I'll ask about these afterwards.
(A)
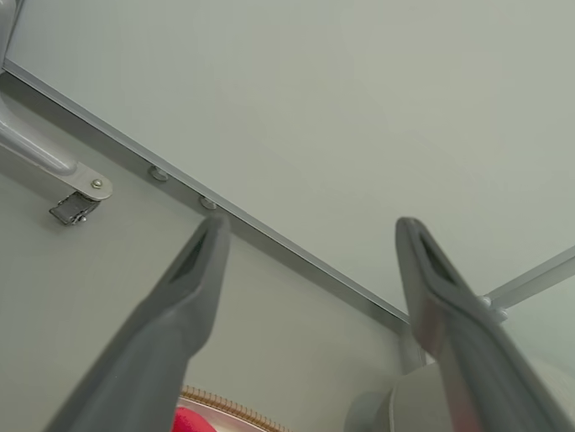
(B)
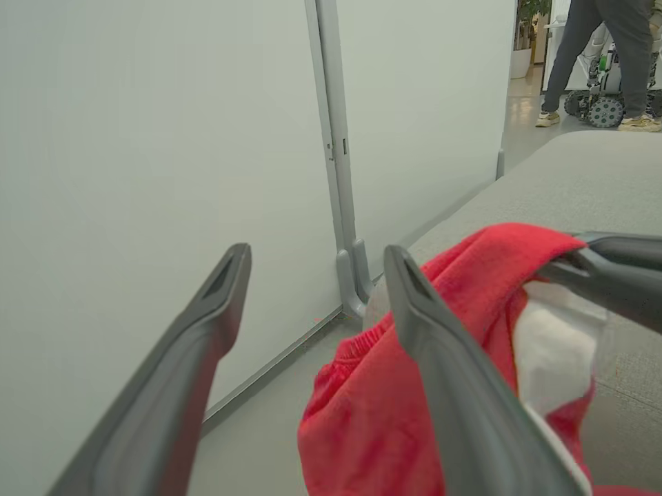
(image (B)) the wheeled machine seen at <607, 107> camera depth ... 88.7 in
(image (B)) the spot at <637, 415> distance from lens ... 13.3 in
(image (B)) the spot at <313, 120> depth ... 26.5 in
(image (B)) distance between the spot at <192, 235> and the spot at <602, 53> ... 120.2 in
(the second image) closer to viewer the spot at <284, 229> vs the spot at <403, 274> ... the spot at <403, 274>
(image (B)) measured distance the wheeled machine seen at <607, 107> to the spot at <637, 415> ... 106.4 in
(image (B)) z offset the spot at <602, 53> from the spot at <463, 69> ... 49.6 in
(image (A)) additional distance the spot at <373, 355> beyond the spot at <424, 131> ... 9.8 in
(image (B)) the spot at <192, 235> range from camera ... 21.5 in
